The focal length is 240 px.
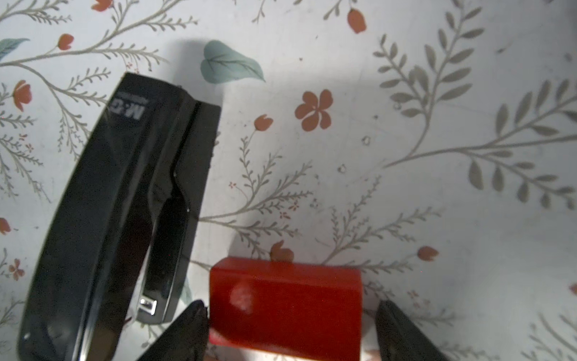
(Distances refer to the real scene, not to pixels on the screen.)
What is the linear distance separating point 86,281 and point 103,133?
1.74 inches

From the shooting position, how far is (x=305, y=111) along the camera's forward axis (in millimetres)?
102

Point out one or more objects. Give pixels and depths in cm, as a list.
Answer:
- black stapler [118,226]: 7.8 cm
- dark red block [284,307]: 9.0 cm

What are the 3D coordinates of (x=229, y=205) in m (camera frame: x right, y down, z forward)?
(-0.027, 0.010, 0.112)

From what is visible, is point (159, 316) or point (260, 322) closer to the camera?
point (260, 322)

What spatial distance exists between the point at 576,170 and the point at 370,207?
2.72 inches

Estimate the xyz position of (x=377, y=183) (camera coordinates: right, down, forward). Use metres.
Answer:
(0.036, 0.001, 0.096)

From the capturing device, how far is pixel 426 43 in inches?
3.53

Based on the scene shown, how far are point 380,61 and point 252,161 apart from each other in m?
0.066

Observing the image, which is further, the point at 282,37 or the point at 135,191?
the point at 282,37

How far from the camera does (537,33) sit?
0.081 meters

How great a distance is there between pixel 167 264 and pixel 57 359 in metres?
0.040

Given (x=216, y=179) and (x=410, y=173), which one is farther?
(x=216, y=179)

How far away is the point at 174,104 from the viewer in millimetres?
85

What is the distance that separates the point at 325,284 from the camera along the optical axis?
0.289 ft

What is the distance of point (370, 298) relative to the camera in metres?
0.098

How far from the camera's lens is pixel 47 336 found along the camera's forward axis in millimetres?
78

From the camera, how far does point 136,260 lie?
0.088 m
